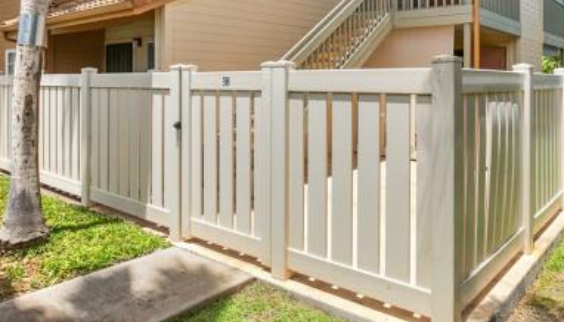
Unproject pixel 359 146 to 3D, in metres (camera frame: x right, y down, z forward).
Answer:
(0.50, -0.10, 3.27)

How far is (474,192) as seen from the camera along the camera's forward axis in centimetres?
329

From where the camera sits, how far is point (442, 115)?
2.84 m

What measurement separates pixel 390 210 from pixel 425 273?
1.39 feet

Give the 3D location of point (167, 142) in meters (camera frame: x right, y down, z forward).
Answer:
(-1.10, -0.19, 4.74)

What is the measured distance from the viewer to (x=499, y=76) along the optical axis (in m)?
3.64

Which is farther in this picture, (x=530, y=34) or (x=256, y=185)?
(x=530, y=34)

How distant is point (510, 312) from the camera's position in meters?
3.71

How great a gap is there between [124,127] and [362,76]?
119 inches

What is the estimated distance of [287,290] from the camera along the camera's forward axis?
3.80 meters

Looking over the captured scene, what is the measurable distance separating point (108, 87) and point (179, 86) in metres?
1.35

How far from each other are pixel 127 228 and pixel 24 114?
5.00ft

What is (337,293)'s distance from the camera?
3.76 m

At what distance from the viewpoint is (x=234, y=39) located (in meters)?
9.09

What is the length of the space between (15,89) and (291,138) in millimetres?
2675

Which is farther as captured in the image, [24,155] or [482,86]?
[24,155]

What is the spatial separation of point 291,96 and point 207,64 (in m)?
5.46

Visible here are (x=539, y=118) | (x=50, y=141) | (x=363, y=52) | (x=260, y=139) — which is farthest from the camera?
(x=363, y=52)

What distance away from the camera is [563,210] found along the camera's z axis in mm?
5830

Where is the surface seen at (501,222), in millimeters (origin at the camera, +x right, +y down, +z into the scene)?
(1647, 447, 3862)

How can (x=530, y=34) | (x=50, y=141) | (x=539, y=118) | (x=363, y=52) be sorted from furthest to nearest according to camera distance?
(x=530, y=34) → (x=363, y=52) → (x=50, y=141) → (x=539, y=118)

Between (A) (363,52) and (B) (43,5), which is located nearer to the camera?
(B) (43,5)

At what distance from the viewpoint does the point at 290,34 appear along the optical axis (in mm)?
10072
